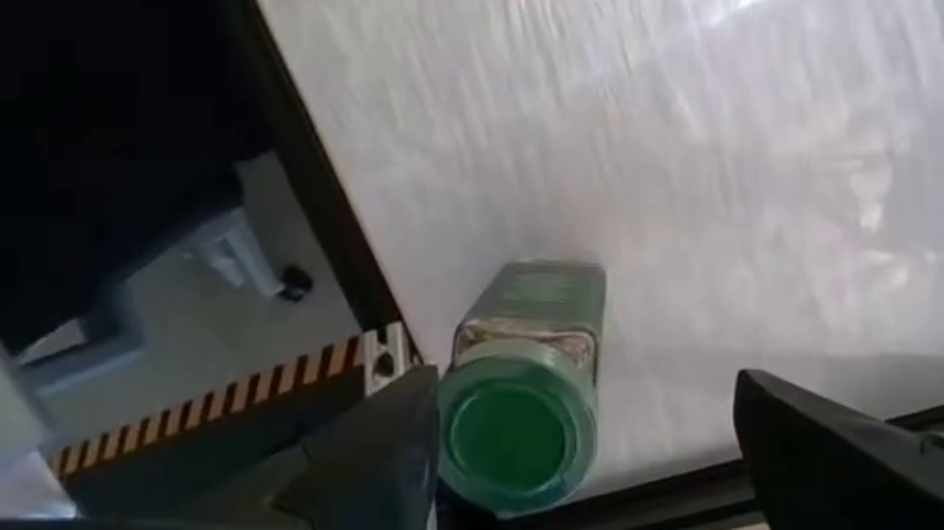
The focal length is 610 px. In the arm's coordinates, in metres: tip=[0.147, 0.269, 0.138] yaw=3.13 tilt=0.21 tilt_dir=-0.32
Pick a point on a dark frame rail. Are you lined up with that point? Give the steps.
Dark frame rail: at (303, 193)
Spot straight below the gripper: (627, 238)
Error right in the image: about -0.136 m
Error up in the image: about 0.014 m
Image right, in the arm's axes = (cos(yaw), sin(yaw)) = (cos(3.13), sin(3.13)) = (-1.000, 0.012)
Image up, in the arm's axes = (-sin(yaw), cos(yaw)) = (-0.012, -1.000)
Move = error right * image right + error up * image up = -0.136 * (-1.000, 0.012) + 0.014 * (-0.012, -1.000) = (0.136, -0.016) m
Target = tip + move = (0.147, 0.269) + (0.136, -0.016) = (0.283, 0.253) m
Length of the move = sqrt(0.136^2 + (-0.016)^2) = 0.137 m
Lined up (within 0.02 m)? 0.137 >= 0.02, so no
